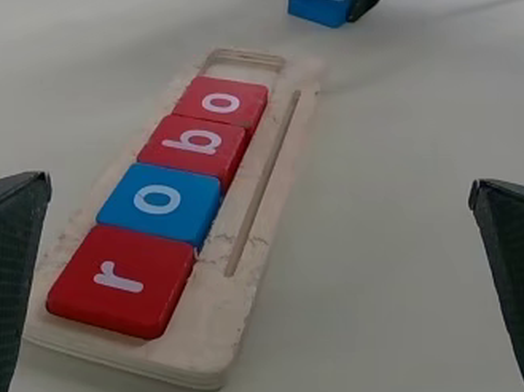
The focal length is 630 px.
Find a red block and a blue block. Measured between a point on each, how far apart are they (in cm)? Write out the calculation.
Red block: pixel (120, 284), depth ≈ 17.2 cm
Blue block: pixel (163, 203), depth ≈ 19.7 cm
Gap across the image ≈ 2.3 cm
Depth gap = 19.7 - 17.2 = 2.5 cm
Total distance = √(gap across the image² + depth gap²) = √(2.3² + 2.5²) = 3.4 cm
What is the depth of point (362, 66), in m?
0.299
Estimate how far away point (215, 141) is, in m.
0.225
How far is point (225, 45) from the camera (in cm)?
31.3
